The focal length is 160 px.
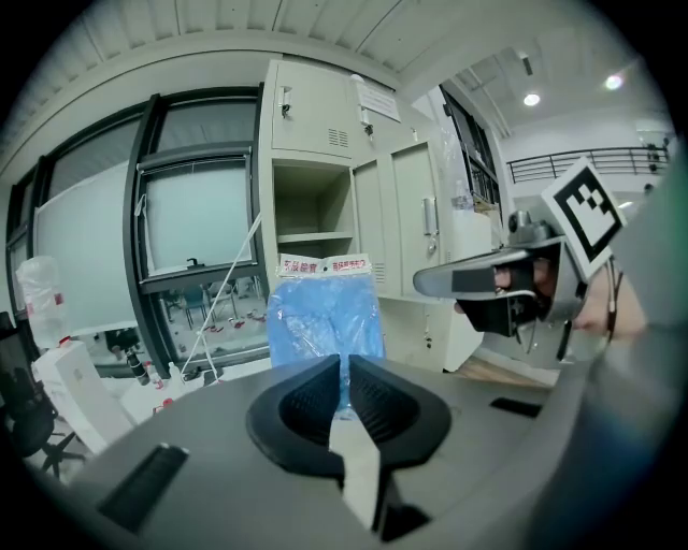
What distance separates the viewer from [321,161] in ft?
1.40

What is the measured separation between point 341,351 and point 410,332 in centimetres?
66.3

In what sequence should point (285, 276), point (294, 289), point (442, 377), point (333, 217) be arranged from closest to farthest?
1. point (442, 377)
2. point (294, 289)
3. point (285, 276)
4. point (333, 217)

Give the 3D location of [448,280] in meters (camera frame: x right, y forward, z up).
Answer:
(0.092, 0.127, -0.005)

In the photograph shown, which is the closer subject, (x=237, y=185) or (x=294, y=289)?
(x=294, y=289)

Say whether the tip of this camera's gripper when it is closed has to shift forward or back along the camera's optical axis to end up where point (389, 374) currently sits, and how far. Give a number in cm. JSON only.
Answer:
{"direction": "back", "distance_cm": 3.4}

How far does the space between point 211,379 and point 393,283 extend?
1257mm

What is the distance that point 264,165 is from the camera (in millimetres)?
359

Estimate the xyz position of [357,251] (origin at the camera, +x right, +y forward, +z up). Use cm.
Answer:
(4.4, 51.2, 7.3)

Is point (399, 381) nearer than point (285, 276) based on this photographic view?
Yes

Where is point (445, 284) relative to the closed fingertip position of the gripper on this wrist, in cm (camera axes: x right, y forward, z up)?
(8.2, 2.0, 4.5)

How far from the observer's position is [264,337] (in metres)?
1.30

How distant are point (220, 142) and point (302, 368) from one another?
1469mm

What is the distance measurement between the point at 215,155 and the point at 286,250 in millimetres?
925

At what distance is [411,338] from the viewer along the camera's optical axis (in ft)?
2.29

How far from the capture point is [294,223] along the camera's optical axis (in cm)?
80.3

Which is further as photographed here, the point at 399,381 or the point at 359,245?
the point at 359,245

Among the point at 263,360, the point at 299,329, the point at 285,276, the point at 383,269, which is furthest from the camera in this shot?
the point at 263,360

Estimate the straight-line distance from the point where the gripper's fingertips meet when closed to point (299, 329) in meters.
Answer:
0.06

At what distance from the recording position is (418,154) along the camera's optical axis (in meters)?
0.34

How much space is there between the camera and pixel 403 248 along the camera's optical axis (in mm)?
422

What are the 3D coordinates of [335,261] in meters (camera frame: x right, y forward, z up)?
(-0.010, 0.214, 0.018)

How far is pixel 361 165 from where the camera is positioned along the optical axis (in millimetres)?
448

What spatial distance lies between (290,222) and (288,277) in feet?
2.26

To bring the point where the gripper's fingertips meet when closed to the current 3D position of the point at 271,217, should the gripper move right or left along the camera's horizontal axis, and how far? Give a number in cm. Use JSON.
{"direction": "left", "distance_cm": 19.3}

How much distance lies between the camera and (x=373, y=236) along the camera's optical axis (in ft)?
1.57

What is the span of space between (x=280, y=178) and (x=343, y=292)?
21.30 inches
